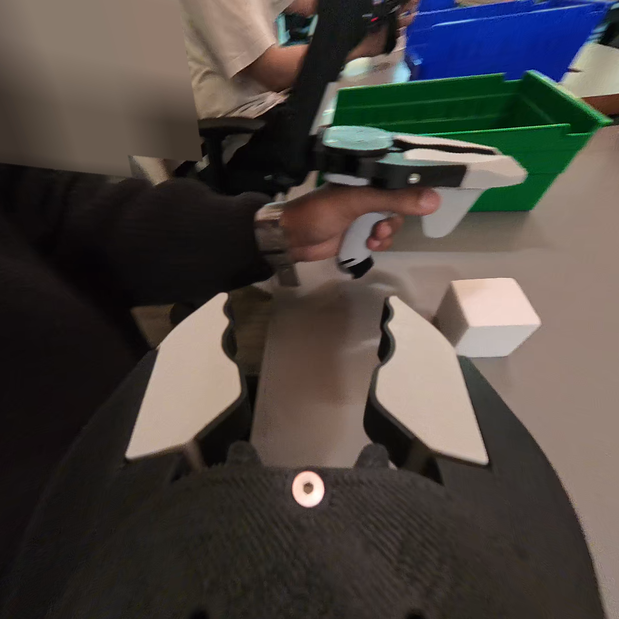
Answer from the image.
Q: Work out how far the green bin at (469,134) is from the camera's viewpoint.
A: around 27.3cm
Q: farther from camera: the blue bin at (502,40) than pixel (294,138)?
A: yep
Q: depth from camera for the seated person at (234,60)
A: around 67.9cm
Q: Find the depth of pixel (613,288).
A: around 25.5cm
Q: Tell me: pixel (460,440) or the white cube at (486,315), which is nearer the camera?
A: pixel (460,440)
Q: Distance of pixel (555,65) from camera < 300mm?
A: nope
